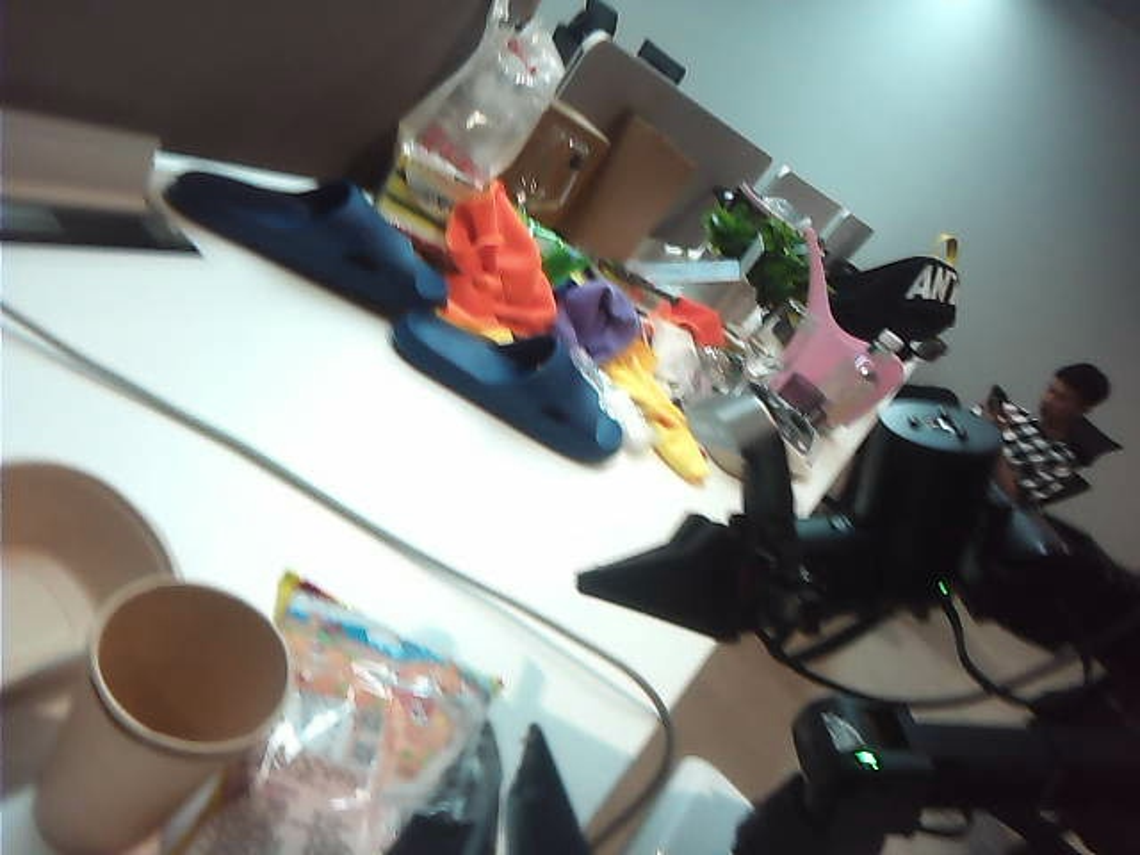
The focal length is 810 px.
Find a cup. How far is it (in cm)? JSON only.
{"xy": [180, 693], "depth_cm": 35.3}
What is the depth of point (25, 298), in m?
0.551
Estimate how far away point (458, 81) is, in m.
0.963
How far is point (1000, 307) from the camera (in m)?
4.204
